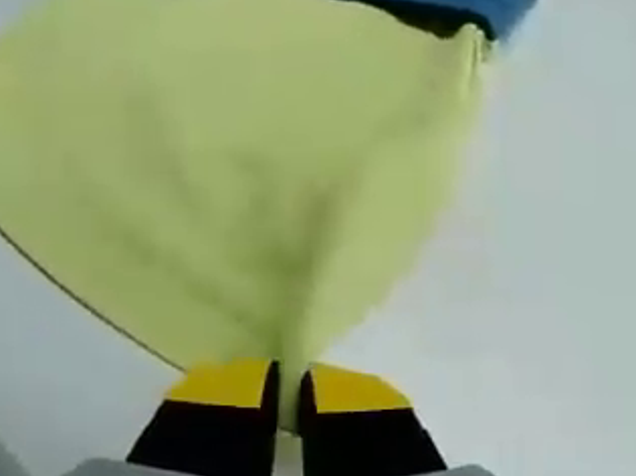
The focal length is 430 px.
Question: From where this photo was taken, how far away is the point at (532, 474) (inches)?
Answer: 4.3 inches.

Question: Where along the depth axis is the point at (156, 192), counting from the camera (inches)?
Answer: 6.4 inches.

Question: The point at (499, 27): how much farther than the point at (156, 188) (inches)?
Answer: 2.9 inches.

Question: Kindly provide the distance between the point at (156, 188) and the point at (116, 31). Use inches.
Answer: 5.8 inches.

